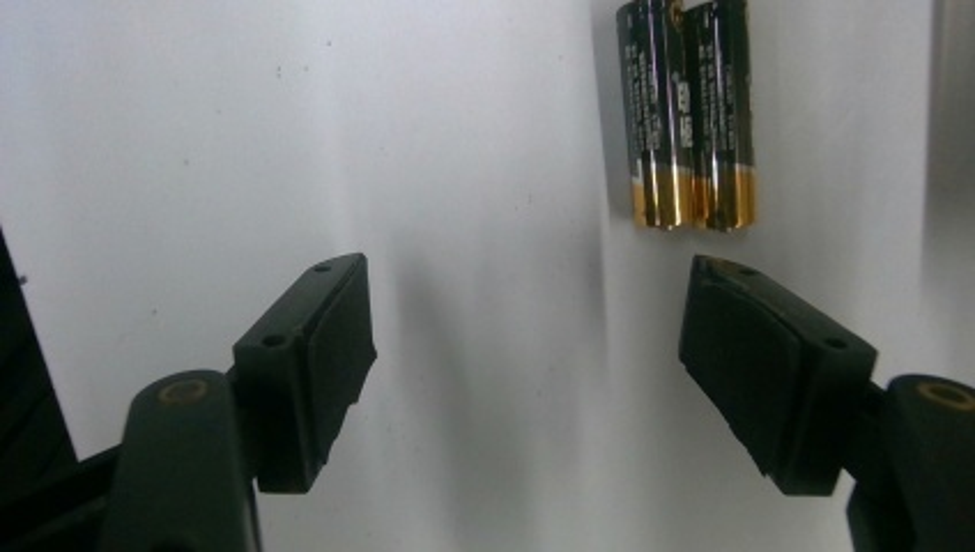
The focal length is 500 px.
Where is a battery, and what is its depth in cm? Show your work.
Position in the image: (725, 139)
Edges: (696, 117), (751, 114)
Size in the image = √((751 - 696)² + (117 - 114)²) = 55 px
Real size ≈ 1.2 cm
Depth = focal length × real size / size in the image = 500 × 1.2 / 55 = 10.9 cm
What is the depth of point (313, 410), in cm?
7.1
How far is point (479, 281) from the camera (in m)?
0.125
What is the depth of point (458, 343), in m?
0.128
